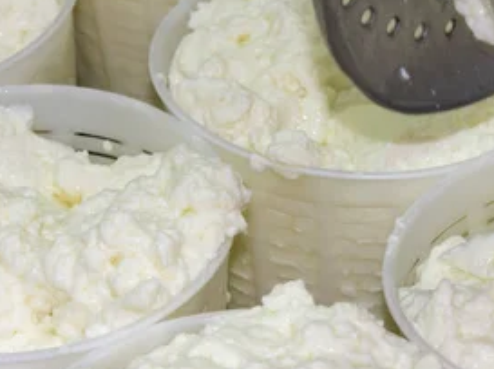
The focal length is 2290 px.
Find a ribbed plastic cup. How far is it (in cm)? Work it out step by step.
Location: (303, 203)
Endpoints: (151, 55), (382, 297)
Size in pixels = sqrt((382 - 151)**2 + (297 - 55)**2) = 335 px
True size ~ 8.7 cm
Distance = focal length * true size / size in pixels = 2290 * 8.7 / 335 = 59.5 cm
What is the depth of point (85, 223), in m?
0.569
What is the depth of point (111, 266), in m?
0.554
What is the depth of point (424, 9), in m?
0.559
